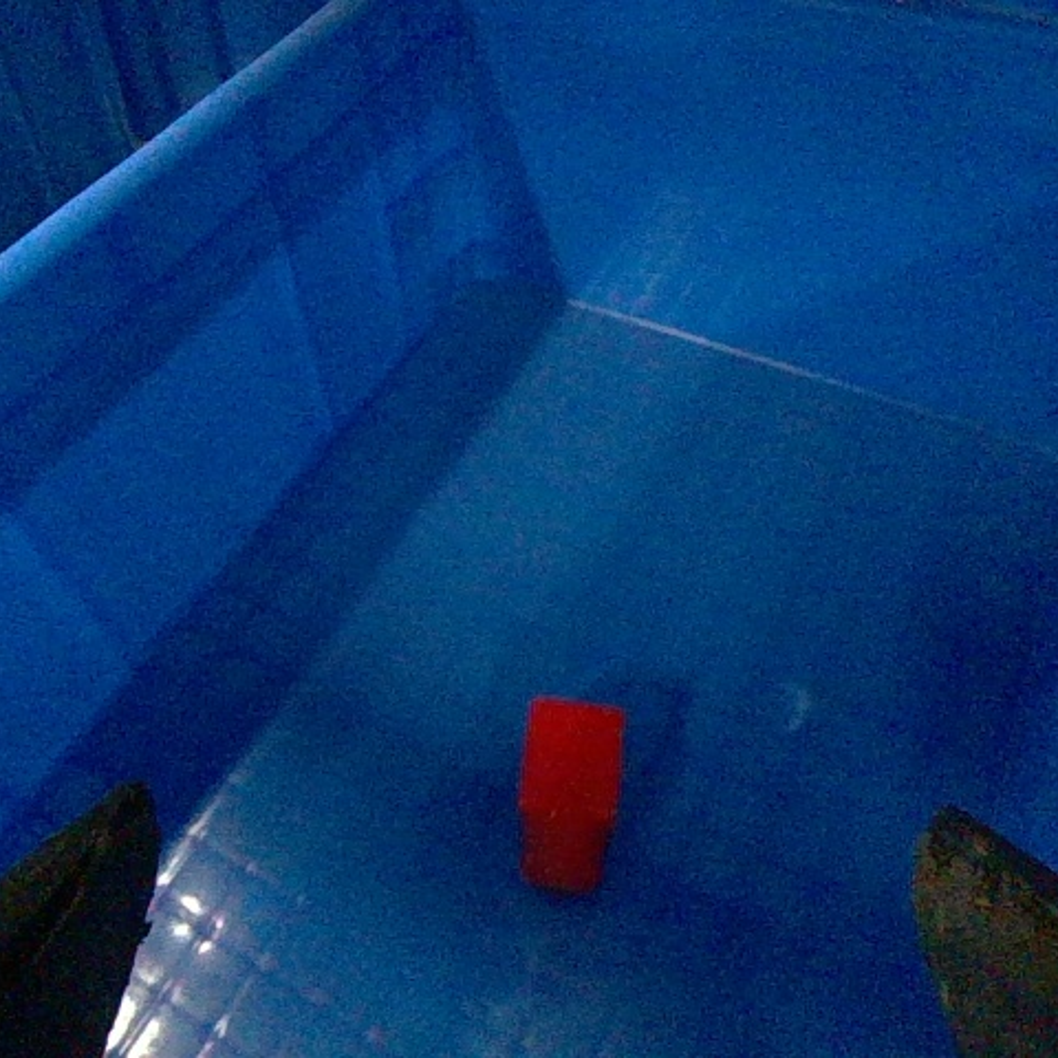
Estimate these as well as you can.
the red block physical width ... 2.8 cm
